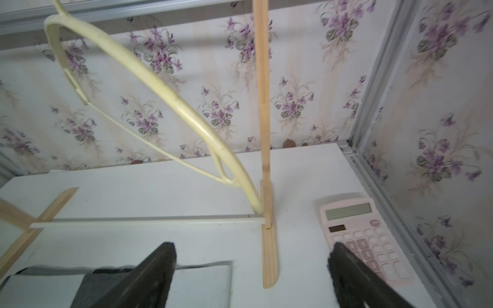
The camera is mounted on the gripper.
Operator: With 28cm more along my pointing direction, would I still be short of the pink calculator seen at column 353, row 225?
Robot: No.
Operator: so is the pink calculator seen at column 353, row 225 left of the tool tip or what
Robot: No.
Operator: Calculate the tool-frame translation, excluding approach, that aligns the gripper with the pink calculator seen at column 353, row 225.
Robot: Right by 20.8cm, then down by 18.6cm.
